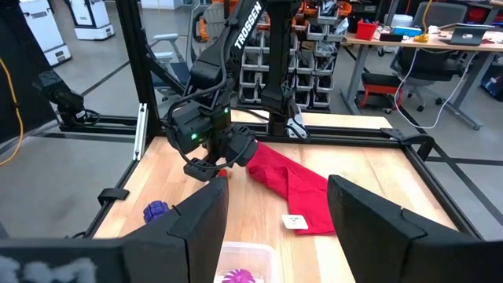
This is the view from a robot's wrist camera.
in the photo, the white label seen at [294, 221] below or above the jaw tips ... below
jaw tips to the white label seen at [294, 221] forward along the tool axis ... 32.2 cm
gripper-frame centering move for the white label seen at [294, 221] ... right by 7.2 cm / down by 26.8 cm
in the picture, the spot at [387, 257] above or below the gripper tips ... below
